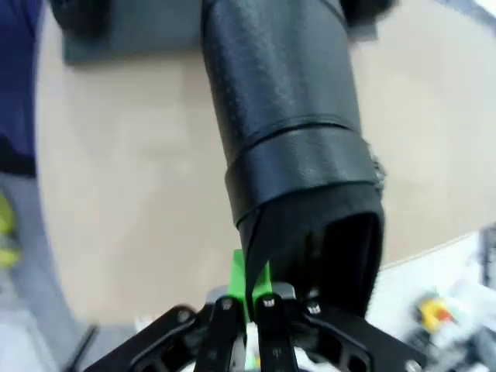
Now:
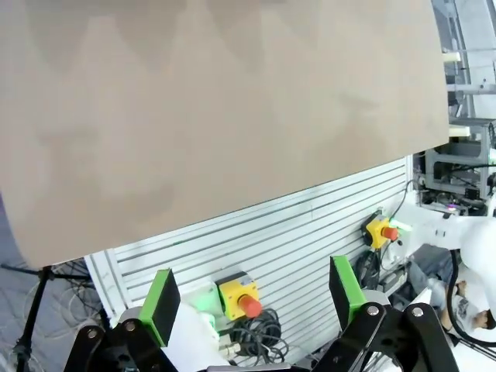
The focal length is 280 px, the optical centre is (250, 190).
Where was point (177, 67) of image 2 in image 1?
[208, 169]
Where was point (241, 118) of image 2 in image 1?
hidden
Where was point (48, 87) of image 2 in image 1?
[91, 183]
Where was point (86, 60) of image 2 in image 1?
[123, 160]
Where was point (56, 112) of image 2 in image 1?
[99, 206]
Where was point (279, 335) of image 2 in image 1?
out of view
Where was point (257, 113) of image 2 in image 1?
hidden
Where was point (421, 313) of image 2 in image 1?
on the gripper
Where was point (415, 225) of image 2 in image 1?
[470, 304]
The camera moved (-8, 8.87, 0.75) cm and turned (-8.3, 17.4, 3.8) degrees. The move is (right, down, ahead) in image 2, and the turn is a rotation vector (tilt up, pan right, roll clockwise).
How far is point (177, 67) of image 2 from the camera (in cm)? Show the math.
In image 1: (208, 169)
Lens distortion: too large to triangulate
Estimated depth ≈ 34.7 cm
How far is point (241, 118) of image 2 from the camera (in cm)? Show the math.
In image 1: hidden, so can't triangulate
Estimated depth ≈ 40.9 cm
